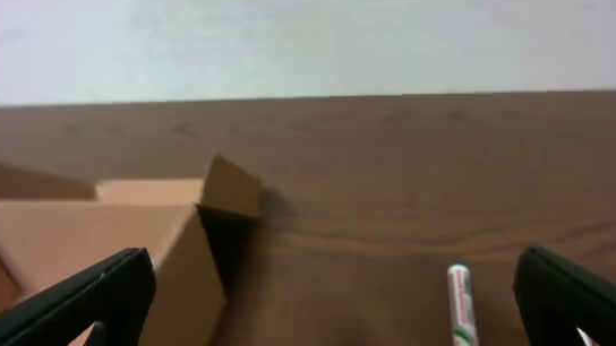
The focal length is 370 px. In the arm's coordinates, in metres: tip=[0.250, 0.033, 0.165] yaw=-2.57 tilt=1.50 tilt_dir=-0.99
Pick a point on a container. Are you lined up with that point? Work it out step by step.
Container: pixel (92, 239)
Going straight down, the gripper lands: below the picture
Offset right in the picture ≈ -0.190 m
Offset up in the picture ≈ 0.139 m
Picture right, in the arm's axes = (cos(yaw), sin(yaw)) = (cos(-2.57), sin(-2.57)) = (-0.841, -0.541)
Picture up, in the arm's axes = (-sin(yaw), cos(yaw)) = (0.541, -0.841)
Move = offset right * picture right + offset up * picture up = -0.190 * (-0.841, -0.541) + 0.139 * (0.541, -0.841) = (0.235, -0.014) m
New position = tip + move = (0.250, 0.033) + (0.235, -0.014) = (0.485, 0.019) m
Distance to move = sqrt(0.235^2 + (-0.014)^2) = 0.235 m
Lined up (within 0.02 m)? 0.235 >= 0.02, so no
